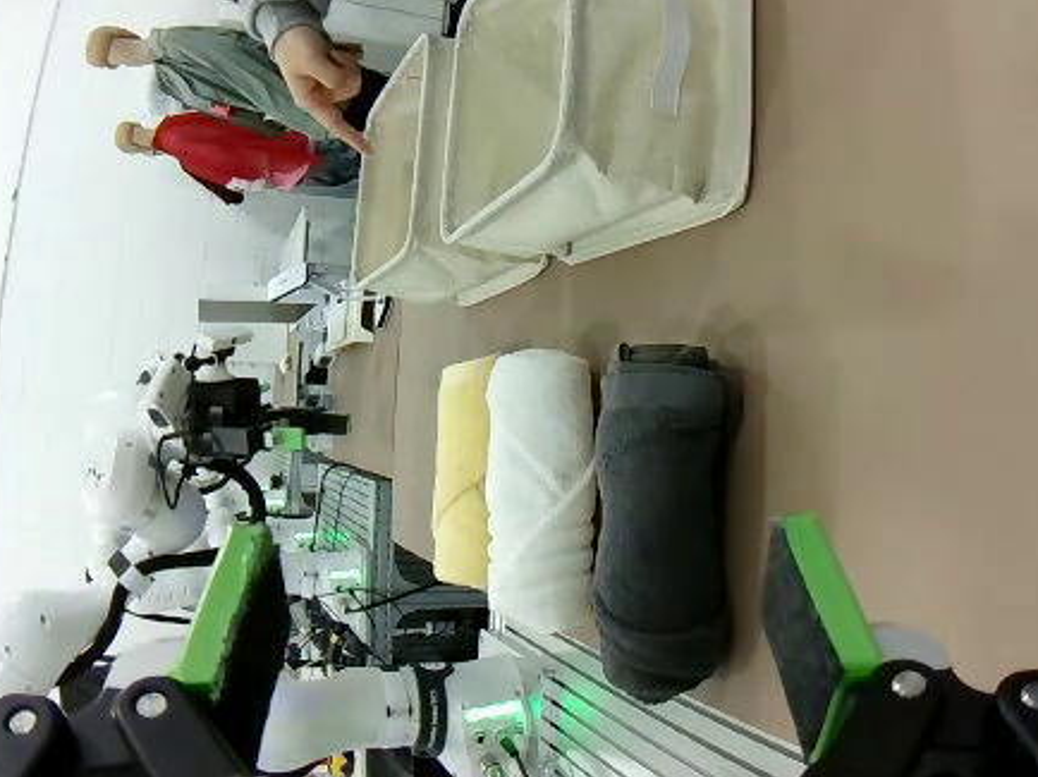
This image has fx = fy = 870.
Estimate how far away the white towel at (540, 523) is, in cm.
66.4
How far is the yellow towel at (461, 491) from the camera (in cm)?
83.9
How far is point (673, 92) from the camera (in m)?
0.506
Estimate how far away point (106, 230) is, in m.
5.148
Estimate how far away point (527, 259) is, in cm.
79.3
